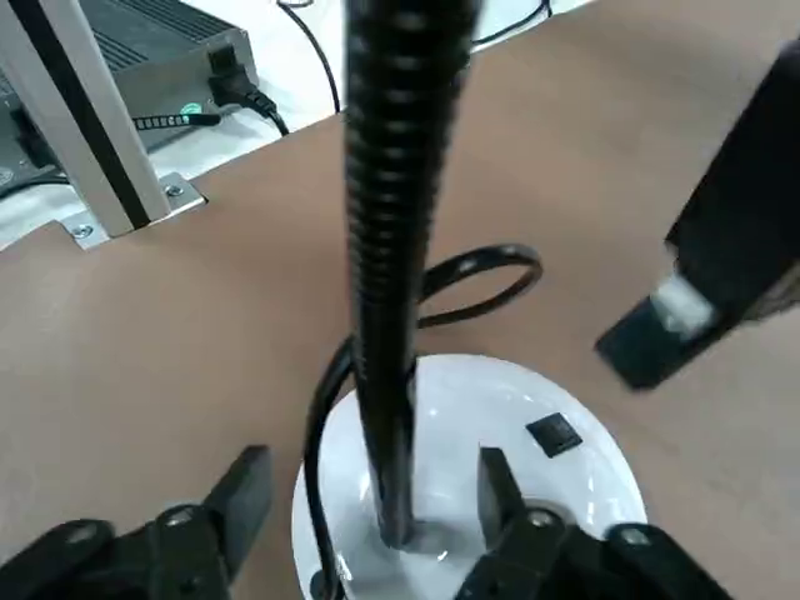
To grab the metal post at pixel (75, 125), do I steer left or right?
left
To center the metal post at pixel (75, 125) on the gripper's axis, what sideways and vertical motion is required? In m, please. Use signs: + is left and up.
0.165, 0.133
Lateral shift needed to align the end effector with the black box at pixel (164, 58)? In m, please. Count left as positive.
0.177
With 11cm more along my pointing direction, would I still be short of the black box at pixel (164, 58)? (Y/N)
Y
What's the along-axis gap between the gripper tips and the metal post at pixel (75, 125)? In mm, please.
111
